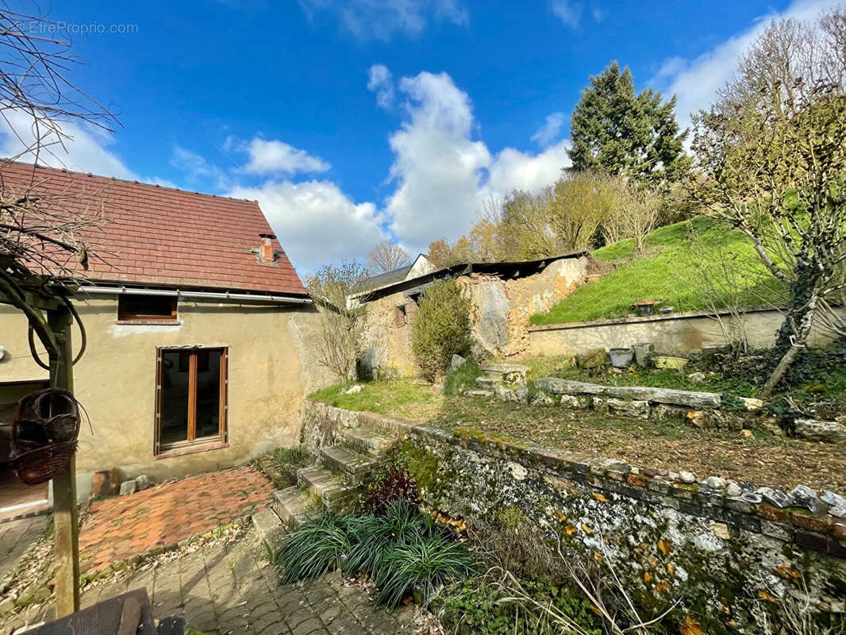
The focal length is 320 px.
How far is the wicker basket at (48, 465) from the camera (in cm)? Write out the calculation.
Edges: (13, 468), (76, 450)
Real size: about 37.3 cm
Size in the image = sqrt((76 - 13)^2 + (468 - 450)^2) = 66 px
Depth = focal length * real size / size in the image = 320 * 37.3 / 66 = 180.8 cm
